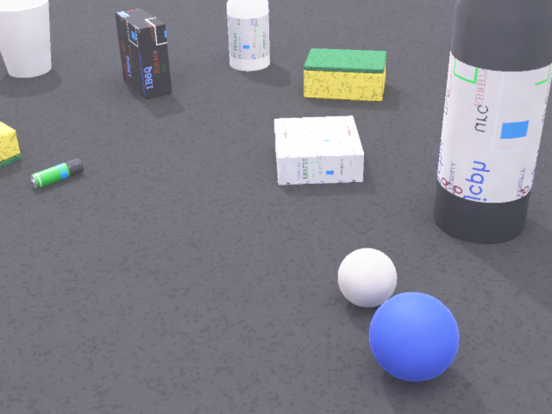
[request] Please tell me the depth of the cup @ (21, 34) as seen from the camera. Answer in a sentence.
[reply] By my estimate, the cup @ (21, 34) is 928 mm from the camera.
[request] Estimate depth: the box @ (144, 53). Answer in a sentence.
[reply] The estimated depth of the box @ (144, 53) from the camera is 866 mm.
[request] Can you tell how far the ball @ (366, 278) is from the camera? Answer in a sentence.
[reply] The ball @ (366, 278) is at a depth of 535 mm.
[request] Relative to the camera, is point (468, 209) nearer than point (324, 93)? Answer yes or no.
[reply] yes
